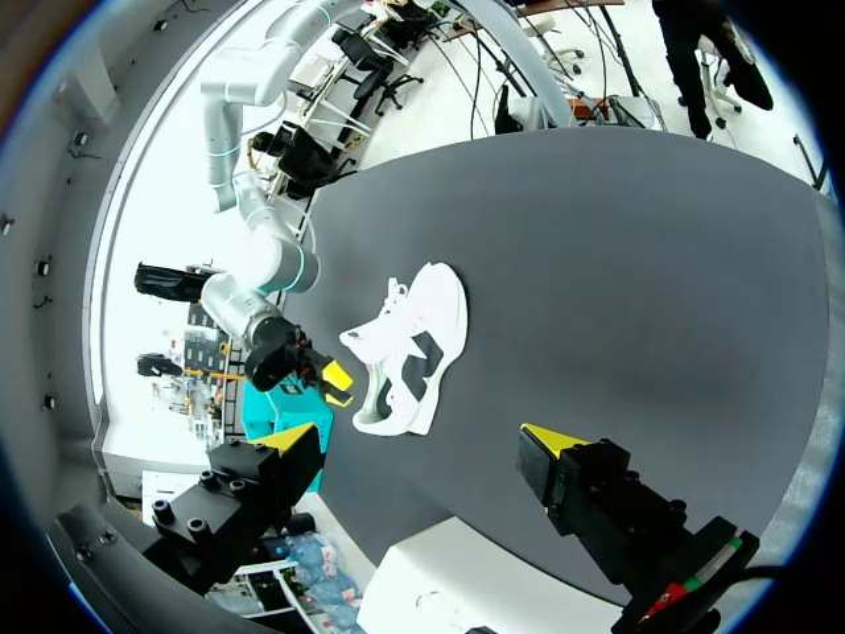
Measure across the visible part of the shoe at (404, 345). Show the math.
Actual size ≈ 22.7 cm
Opposite edges: (404, 287), (404, 432)
Size in pixels = 432 − 287 = 145 px
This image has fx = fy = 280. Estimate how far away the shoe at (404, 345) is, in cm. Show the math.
Depth = focal length × actual size ÷ size in pixels = 280 × 22.7 ÷ 145 = 43.8 cm
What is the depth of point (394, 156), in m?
2.177
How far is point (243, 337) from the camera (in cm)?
40.2
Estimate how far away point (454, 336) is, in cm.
41.9
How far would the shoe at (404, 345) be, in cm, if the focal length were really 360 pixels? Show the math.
Depth = focal length × actual size ÷ size in pixels = 360 × 22.7 ÷ 145 = 56.4 cm
